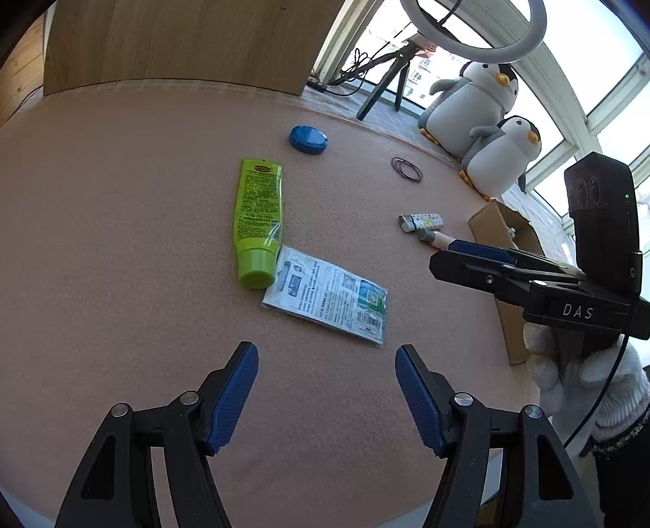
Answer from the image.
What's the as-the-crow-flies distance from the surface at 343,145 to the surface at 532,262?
28.4 cm or so.

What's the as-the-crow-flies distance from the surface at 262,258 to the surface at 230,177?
11.1 cm or so.

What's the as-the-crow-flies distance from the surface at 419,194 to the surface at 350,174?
11.6 cm or so.

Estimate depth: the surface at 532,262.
Somewhere near 15.8 cm.

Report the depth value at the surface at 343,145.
I'd say 34.1 cm.

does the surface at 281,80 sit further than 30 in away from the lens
No

